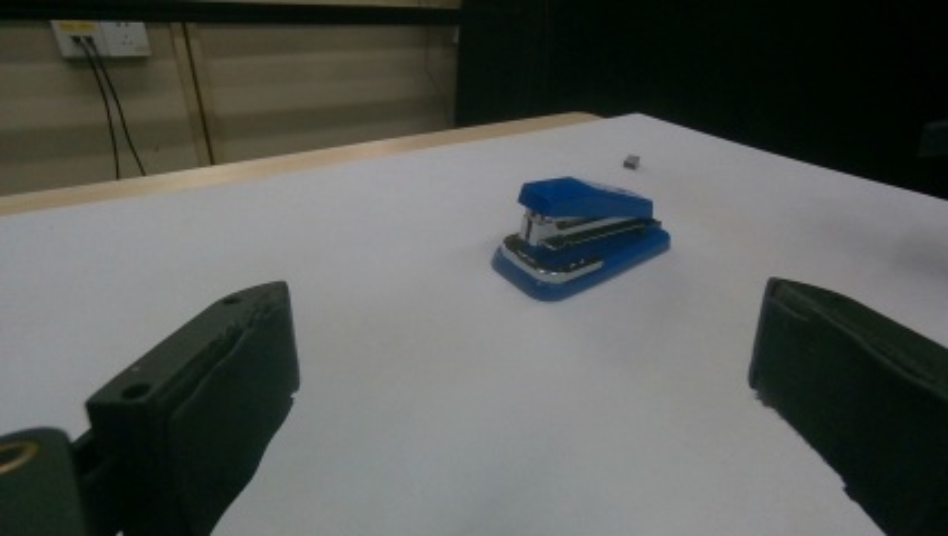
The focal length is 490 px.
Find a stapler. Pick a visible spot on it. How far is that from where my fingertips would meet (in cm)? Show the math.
Where the fingertips would meet: pixel (515, 300), depth: about 11.4 cm
Stapler: pixel (591, 233), depth: about 31.2 cm
Forward = object depth - fingertip depth = 31.2 - 11.4 = 19.8 cm
Right of the fingertips: about 6.5 cm
Down from the fingertips: about -3.0 cm
Total distance = sqrt(forward^2 + right^2 + down^2) = sqrt(19.8^2 + 6.5^2 + (-3.0)^2) = 21.1 cm
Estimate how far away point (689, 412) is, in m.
0.22
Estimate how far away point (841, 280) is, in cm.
33.8
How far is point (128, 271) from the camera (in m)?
0.28
